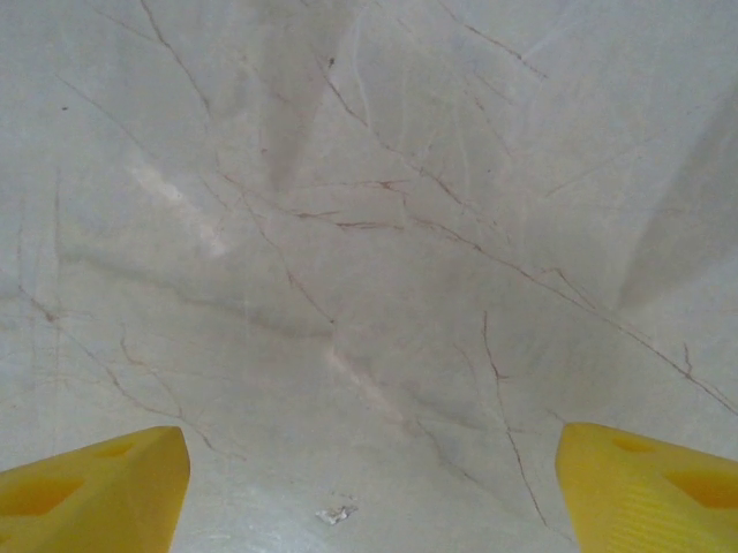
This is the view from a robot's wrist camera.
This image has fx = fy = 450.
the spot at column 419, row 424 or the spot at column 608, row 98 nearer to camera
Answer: That's the spot at column 608, row 98.
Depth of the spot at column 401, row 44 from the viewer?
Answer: Approximately 8.2 centimetres.
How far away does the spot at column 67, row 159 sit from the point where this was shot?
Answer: Maybe 9.7 centimetres.
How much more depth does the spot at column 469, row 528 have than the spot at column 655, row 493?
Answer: Roughly 5.4 centimetres.
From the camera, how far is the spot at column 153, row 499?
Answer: Its depth is about 8.1 centimetres.
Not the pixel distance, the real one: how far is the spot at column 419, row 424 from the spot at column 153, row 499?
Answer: Best guess: 5.8 centimetres.
